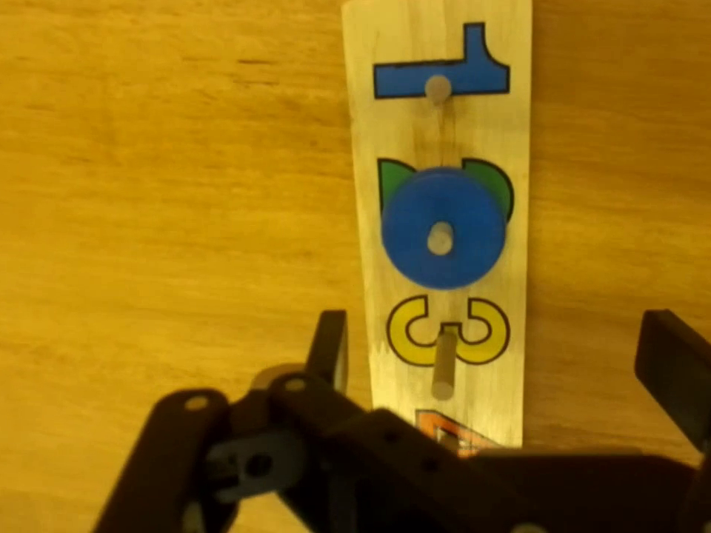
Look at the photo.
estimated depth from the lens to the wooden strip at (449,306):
18.8cm.
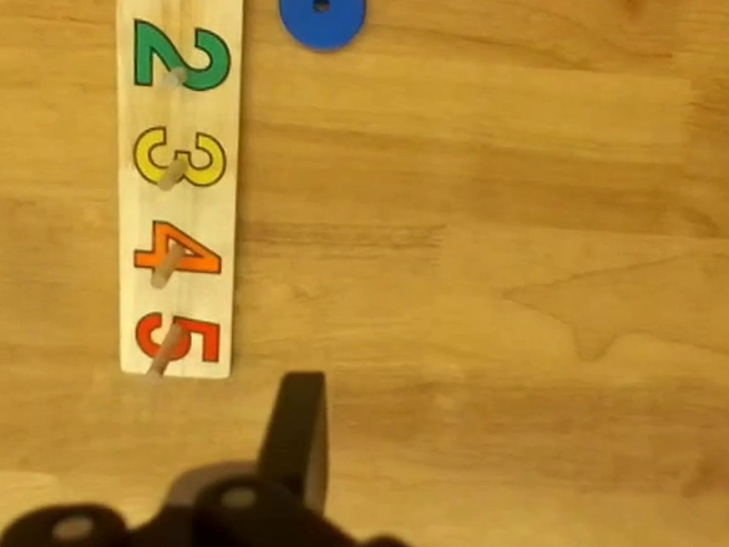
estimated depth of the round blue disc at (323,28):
41.8cm.
